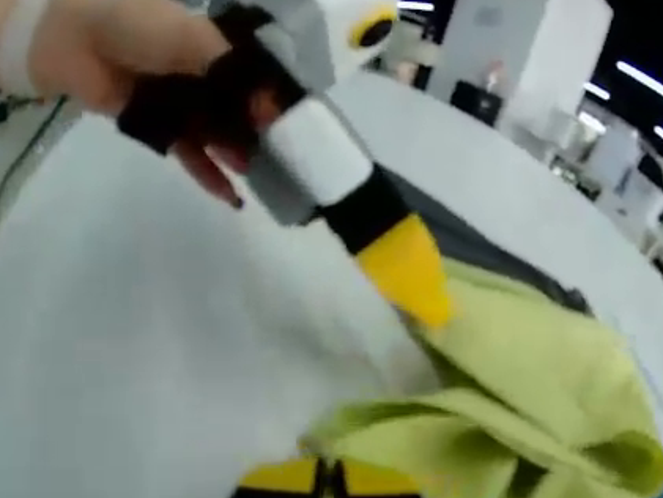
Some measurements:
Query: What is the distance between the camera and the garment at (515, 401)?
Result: 4.9 inches
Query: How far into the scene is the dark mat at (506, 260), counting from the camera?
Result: 10.6 inches
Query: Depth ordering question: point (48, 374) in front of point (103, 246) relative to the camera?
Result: yes
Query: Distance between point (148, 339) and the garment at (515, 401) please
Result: 7.0 inches
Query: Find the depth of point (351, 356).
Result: 6.2 inches
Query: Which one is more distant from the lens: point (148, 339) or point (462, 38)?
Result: point (462, 38)
